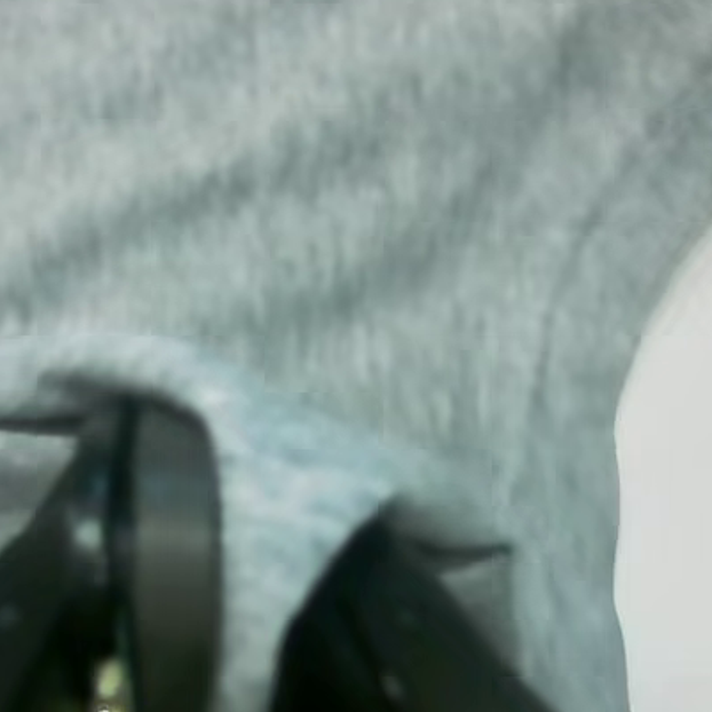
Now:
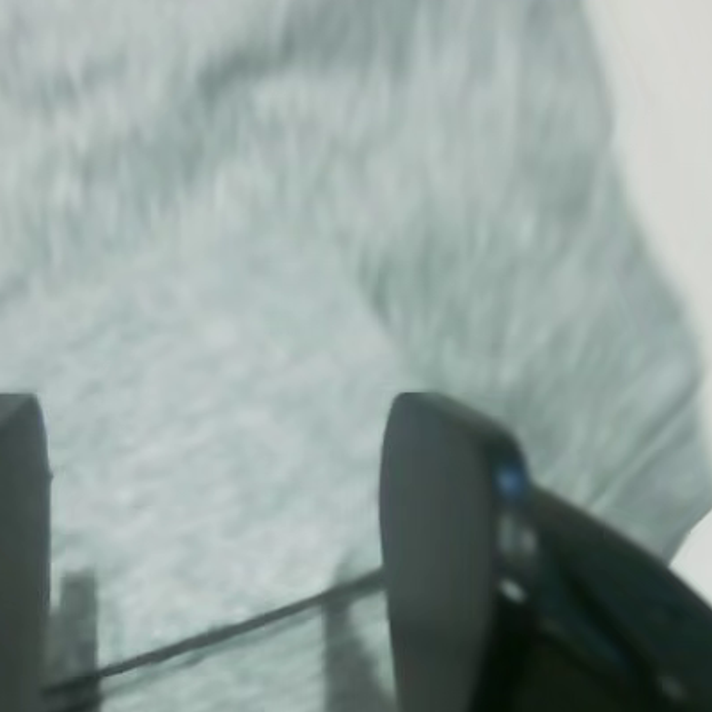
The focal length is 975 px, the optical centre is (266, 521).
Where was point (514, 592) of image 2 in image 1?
on the gripper
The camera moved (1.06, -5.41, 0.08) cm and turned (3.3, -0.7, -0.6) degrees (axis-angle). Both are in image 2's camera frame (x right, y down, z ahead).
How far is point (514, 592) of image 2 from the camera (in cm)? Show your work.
Match in image 1: it moves with the camera, so can't triangulate
Depth ~ 8.2 cm
